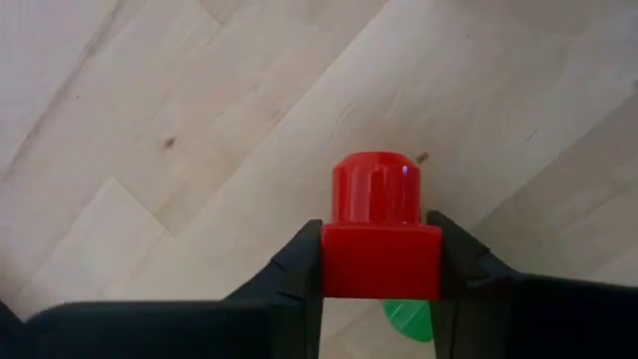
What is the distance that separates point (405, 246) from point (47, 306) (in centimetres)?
19.0

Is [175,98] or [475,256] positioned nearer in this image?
[475,256]

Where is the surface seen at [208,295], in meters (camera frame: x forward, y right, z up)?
(0.151, -0.053, -0.053)

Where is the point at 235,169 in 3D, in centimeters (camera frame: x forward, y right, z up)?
(13.9, -3.7, 0.6)

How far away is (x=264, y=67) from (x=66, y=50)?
3.58 inches

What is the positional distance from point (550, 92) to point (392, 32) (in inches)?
2.43

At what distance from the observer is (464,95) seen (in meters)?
0.121

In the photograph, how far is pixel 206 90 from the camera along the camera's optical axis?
13.5 cm

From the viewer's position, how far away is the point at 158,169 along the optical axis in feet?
0.472

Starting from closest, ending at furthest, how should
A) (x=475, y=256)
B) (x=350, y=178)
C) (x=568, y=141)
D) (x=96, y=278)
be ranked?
(x=475, y=256), (x=350, y=178), (x=568, y=141), (x=96, y=278)

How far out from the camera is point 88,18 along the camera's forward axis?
13.7cm

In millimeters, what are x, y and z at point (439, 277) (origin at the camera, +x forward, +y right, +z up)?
(81, 29, -24)

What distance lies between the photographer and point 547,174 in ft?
0.397

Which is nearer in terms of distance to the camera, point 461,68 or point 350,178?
point 350,178

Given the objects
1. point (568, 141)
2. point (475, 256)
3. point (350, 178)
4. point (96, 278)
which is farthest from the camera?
point (96, 278)

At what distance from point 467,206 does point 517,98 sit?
4.4cm

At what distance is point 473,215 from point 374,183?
2.38 inches

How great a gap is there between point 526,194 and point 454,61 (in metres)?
0.058

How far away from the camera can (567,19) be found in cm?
11.2

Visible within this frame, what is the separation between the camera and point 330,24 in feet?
0.405

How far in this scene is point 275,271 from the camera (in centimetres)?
7.0

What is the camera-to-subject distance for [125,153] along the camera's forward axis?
14.5 centimetres
